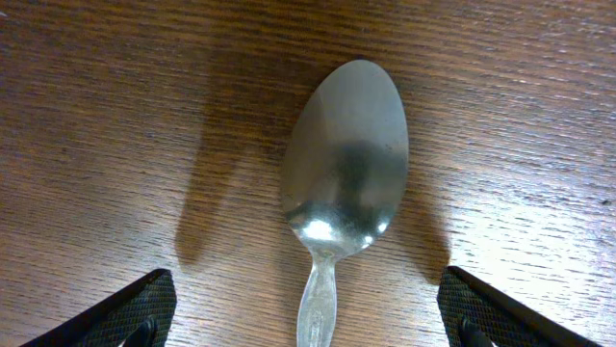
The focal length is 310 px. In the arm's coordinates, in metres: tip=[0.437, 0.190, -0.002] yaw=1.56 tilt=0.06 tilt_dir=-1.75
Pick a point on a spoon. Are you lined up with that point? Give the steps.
Spoon: pixel (345, 167)
Spot straight below the gripper: (305, 284)
Gap right in the image ≈ 0.009 m
Gap up in the image ≈ 0.044 m
Image right, in the arm's axes = (cos(yaw), sin(yaw)) = (cos(1.56), sin(1.56)) = (0.011, 1.000)
Image up, in the arm's axes = (-sin(yaw), cos(yaw)) = (-1.000, 0.011)
Move = gap right · image right + gap up · image up = 0.009 · (0.011, 1.000) + 0.044 · (-1.000, 0.011) = (-0.044, 0.009) m
New position = tip + move = (0.437, 0.190) + (-0.044, 0.009) = (0.393, 0.199) m
Distance to move = √((-0.044)² + 0.009²) = 0.045 m
Lined up (within 0.02 m)? 0.045 ≥ 0.02, so no
